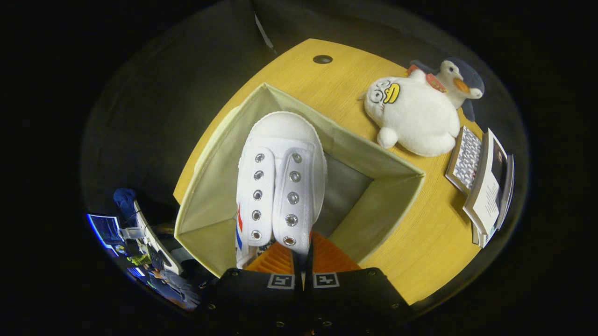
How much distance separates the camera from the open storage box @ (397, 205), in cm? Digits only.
11.9
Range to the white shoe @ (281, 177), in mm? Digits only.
110
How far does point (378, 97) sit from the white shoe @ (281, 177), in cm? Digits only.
24.4
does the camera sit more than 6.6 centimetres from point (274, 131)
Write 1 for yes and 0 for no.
1
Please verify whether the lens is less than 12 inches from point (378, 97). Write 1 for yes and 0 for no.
1
